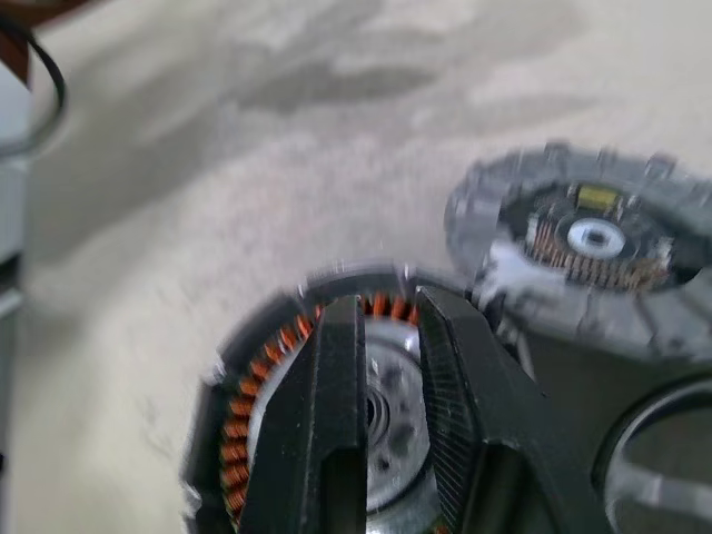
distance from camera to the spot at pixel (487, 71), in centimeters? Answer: 21.3 centimeters.
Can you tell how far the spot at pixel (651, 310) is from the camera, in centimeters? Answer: Somewhere near 10.5 centimeters.
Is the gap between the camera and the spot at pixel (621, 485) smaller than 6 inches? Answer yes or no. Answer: Yes
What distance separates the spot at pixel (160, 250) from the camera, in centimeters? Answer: It's roughly 21.4 centimeters from the lens.
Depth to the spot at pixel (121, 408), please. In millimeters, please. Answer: Approximately 169 millimeters.
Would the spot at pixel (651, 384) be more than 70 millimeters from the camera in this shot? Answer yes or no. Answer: Yes
